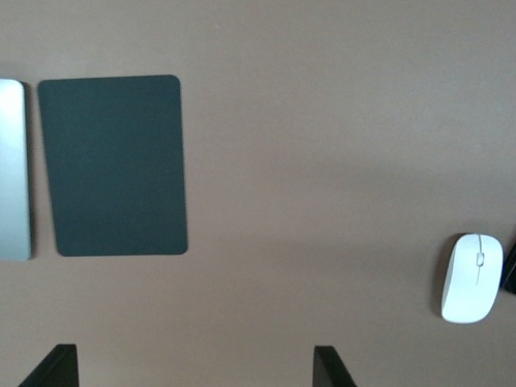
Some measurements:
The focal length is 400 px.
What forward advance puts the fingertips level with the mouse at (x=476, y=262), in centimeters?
29.6 centimeters
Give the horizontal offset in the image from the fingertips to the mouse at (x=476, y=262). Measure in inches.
12.0 inches to the right
